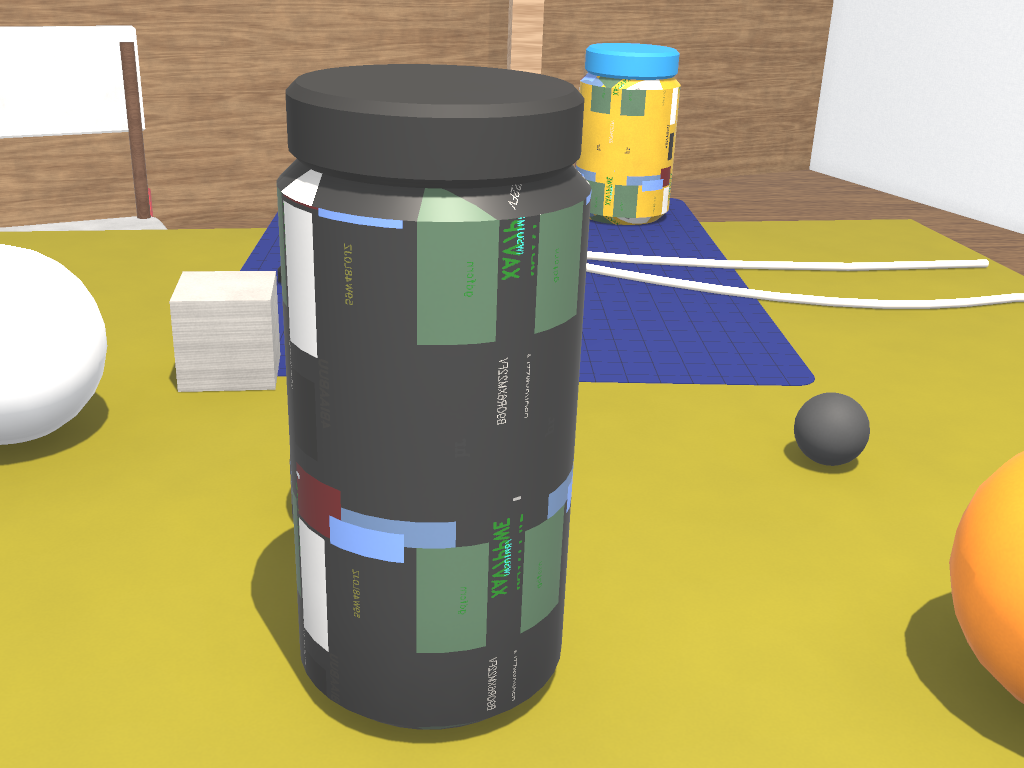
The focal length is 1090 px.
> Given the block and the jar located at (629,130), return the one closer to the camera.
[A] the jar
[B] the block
B
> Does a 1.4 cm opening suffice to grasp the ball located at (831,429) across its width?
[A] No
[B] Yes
A
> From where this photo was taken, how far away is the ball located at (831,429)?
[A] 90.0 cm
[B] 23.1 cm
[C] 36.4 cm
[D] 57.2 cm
C
